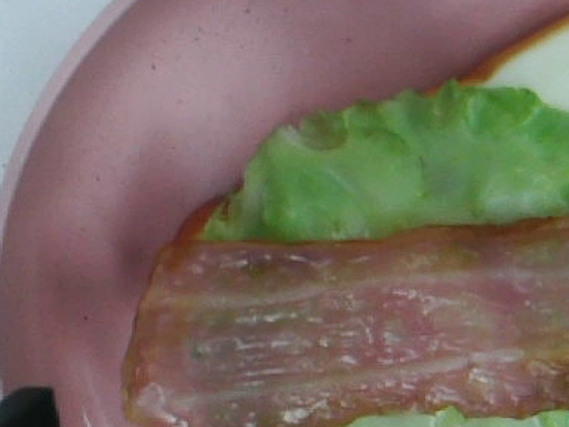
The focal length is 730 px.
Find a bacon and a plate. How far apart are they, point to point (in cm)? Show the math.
Bacon: at (263, 341), depth ~ 15.1 cm
Plate: at (268, 22), depth ~ 17.6 cm
Offset across the image ~ 7.3 cm
Depth offset = 17.6 - 15.1 = 2.5 cm
Total distance = sqrt(offset across the image**2 + depth offset**2) = sqrt(7.3**2 + 2.5**2) = 7.7 cm
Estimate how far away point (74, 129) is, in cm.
16.6
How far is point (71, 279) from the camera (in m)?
0.181
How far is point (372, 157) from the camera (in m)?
0.162
